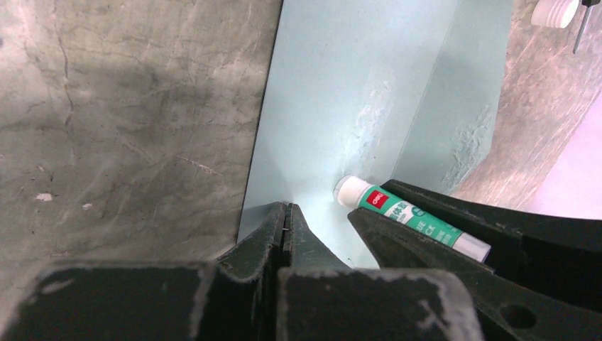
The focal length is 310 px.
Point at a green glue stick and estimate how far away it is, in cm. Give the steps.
Position in the image: (358, 193)
Edges: (336, 186), (489, 249)
Size in the image = √((489 − 336)² + (249 − 186)²) = 165 px
Actual size ≈ 7.7 cm
Distance from the camera = focal length × actual size ÷ size in the image = 310 × 7.7 ÷ 165 = 14.5 cm
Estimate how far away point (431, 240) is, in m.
0.128
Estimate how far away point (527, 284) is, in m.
0.133
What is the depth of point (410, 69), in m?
0.163
